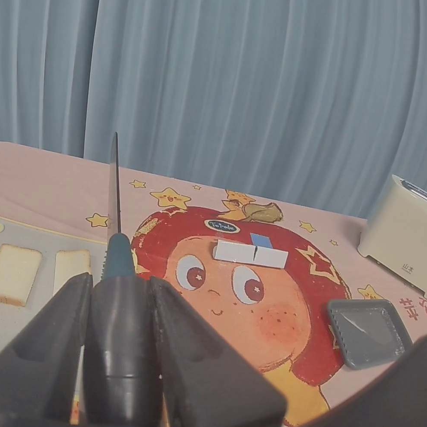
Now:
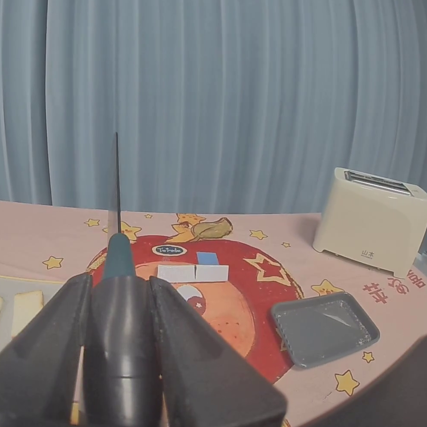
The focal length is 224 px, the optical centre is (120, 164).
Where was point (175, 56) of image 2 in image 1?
[237, 27]
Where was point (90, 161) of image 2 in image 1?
[129, 123]
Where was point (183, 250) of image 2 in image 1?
[236, 228]
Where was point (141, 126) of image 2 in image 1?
[189, 95]
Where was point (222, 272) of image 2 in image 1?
[280, 258]
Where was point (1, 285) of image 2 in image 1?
[38, 238]
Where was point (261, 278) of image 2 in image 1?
[313, 271]
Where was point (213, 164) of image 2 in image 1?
[256, 147]
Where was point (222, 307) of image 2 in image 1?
[279, 295]
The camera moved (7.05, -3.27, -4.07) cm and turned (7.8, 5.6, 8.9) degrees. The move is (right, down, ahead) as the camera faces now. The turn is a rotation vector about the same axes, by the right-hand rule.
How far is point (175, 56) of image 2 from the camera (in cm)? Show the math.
Same point in image 1: (237, 27)
Lens distortion: too large to triangulate
Depth ~ 89.1 cm
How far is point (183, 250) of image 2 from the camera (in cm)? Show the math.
Same point in image 1: (236, 228)
Lens distortion: too large to triangulate
Depth ~ 41.5 cm
